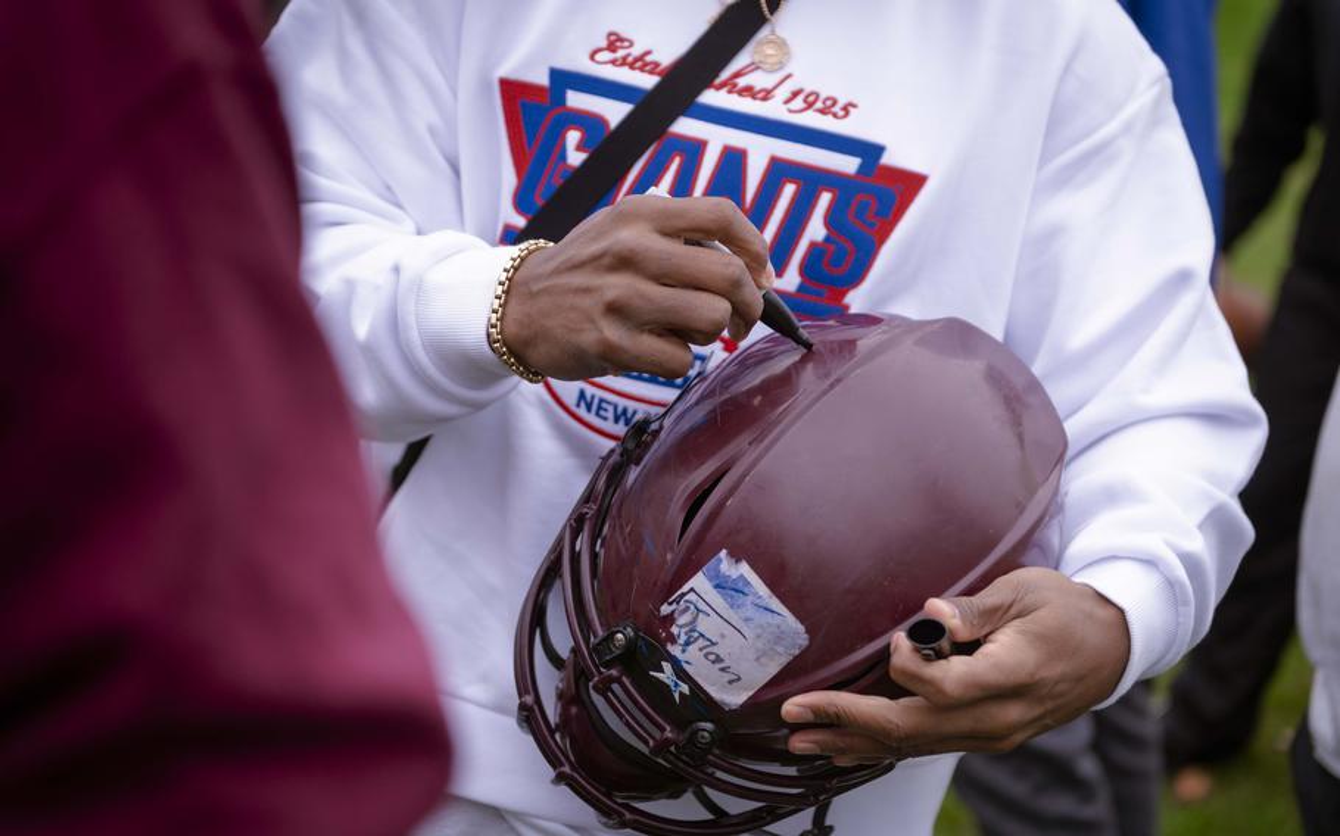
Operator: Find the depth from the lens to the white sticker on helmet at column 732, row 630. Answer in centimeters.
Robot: 114.0 cm
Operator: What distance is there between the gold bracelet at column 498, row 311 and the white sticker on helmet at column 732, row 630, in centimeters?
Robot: 18.3 cm
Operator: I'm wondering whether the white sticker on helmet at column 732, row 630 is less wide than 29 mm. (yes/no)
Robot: No
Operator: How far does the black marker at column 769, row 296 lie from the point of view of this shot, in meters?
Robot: 1.175 m
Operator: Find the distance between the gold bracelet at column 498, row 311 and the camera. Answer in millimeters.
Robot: 1172 mm
